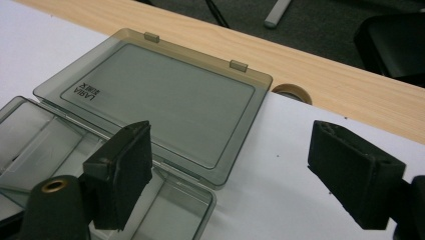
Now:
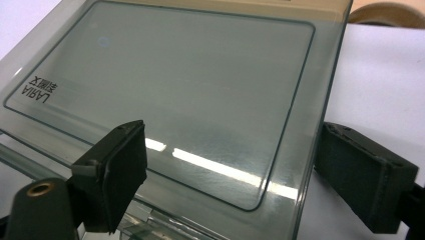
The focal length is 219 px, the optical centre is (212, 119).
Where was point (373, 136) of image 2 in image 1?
[274, 147]
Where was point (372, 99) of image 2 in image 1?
[276, 129]
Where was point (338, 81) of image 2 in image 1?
[262, 118]
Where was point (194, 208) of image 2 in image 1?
[179, 170]
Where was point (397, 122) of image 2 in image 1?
[285, 142]
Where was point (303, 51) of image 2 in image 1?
[248, 100]
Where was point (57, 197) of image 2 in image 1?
on the gripper
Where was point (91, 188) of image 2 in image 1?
on the gripper
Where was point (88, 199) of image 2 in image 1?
on the gripper
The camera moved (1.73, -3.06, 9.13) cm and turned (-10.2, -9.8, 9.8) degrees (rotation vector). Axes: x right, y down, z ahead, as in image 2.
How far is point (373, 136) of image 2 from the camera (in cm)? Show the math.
Match in image 1: (274, 147)
Lens distortion: small
Without the rotation = (274, 147) rotated by (10.2, 9.8, -9.8) degrees = (317, 93)
Disparity in x = 317 − 373 = -56 px
Pixels from centre = 317 − 212 = 105 px
Depth = (focal length × move right − pixels from centre × move ahead) ÷ disparity = (219 × 1.73 − 105 × 9.13) ÷ (-56) = (378.87 − 958.65) ÷ (-56) = -579.78 ÷ (-56) = 10.4 cm
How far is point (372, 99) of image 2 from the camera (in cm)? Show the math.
Match in image 1: (276, 129)
Lens distortion: small
Without the rotation = (276, 129) rotated by (10.2, 9.8, -9.8) degrees = (318, 74)
Disparity in x = 318 − 372 = -54 px
Pixels from centre = 318 − 212 = 106 px
Depth = (focal length × move right − pixels from centre × move ahead) ÷ disparity = (219 × 1.73 − 106 × 9.13) ÷ (-54) = (378.87 − 967.78) ÷ (-54) = -588.91 ÷ (-54) = 10.9 cm
